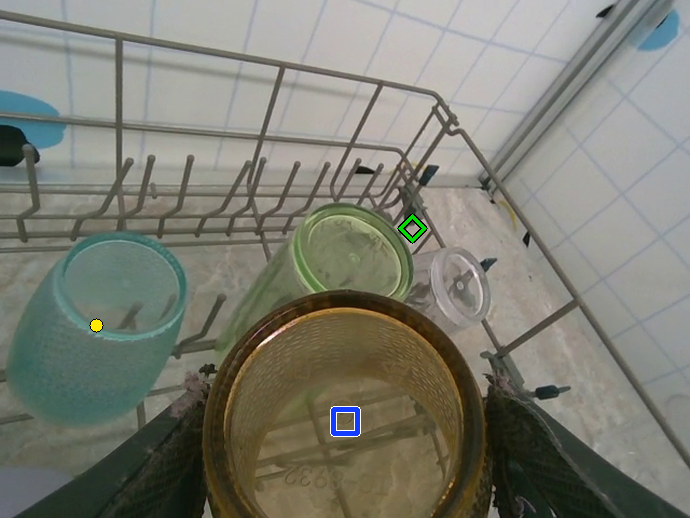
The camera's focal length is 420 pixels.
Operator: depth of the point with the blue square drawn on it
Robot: Approx. 0.100 meters.
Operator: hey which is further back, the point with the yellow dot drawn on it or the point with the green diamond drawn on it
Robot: The point with the green diamond drawn on it.
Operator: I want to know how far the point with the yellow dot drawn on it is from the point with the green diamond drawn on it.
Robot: Approx. 0.402 meters.
